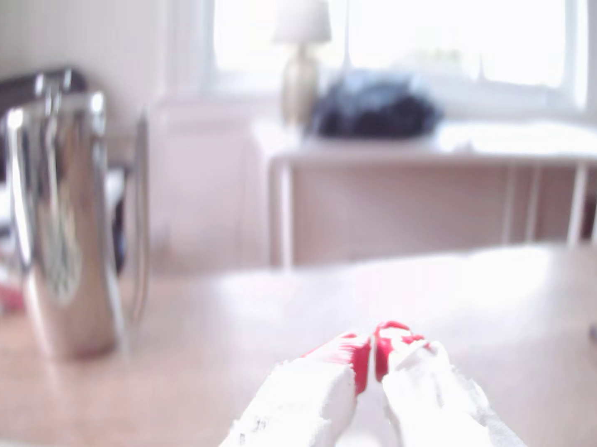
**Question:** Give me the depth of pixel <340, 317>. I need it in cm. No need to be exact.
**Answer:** 43 centimeters

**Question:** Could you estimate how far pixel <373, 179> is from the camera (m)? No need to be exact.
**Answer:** 1.56 meters

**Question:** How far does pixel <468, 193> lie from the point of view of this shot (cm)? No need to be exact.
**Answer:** 163 centimeters

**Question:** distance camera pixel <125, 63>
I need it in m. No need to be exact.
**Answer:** 1.44 meters

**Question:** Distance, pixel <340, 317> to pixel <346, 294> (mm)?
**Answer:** 42 millimeters

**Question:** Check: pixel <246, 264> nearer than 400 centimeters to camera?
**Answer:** Yes

